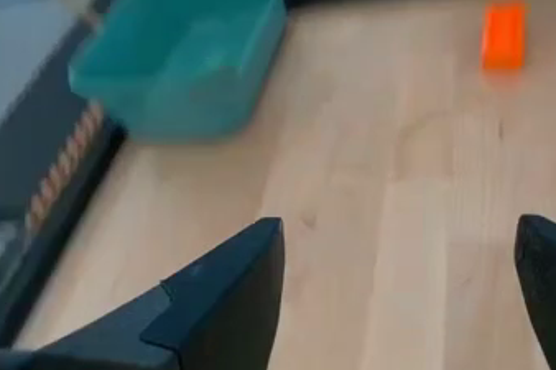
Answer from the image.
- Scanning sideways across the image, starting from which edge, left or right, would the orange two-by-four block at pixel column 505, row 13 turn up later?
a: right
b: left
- b
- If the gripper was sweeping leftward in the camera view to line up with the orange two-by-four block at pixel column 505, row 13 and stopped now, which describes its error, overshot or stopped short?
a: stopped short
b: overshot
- b
